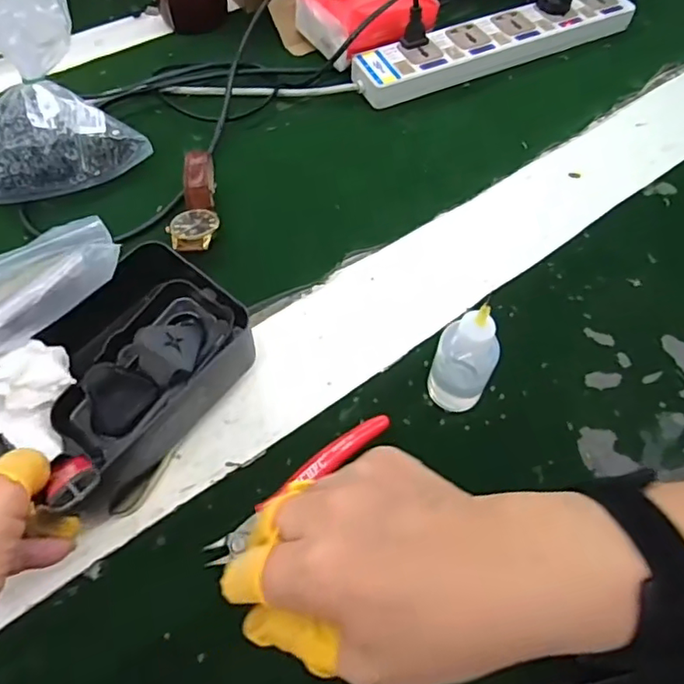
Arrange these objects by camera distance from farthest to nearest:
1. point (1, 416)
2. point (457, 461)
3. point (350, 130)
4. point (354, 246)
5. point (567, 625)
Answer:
point (350, 130)
point (354, 246)
point (457, 461)
point (1, 416)
point (567, 625)

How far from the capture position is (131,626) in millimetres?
331

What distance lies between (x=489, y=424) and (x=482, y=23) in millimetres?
414

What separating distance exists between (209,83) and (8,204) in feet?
0.695

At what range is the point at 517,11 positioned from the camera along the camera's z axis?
54.7 centimetres

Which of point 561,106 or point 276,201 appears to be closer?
point 276,201

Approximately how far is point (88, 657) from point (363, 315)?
0.810ft

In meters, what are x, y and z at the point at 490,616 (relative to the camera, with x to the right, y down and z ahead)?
(0.053, 0.094, 0.224)

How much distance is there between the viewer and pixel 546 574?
0.741ft

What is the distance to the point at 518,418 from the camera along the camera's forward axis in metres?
0.386

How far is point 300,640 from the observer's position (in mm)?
245

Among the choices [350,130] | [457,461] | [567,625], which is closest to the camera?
[567,625]

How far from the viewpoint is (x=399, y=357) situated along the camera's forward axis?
0.406m

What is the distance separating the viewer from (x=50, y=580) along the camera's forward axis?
1.119ft

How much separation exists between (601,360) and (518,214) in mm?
133

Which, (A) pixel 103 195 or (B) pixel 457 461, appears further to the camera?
(A) pixel 103 195

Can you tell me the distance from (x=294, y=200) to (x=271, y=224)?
3.1 cm

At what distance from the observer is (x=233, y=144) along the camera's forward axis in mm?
498

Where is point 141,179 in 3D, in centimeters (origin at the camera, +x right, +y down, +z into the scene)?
(-17.2, -14.1, 47.5)

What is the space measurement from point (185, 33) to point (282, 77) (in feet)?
0.528

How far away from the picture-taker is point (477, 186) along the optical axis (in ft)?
1.564

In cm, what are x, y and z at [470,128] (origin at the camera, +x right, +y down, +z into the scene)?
(12.0, -19.9, 50.3)
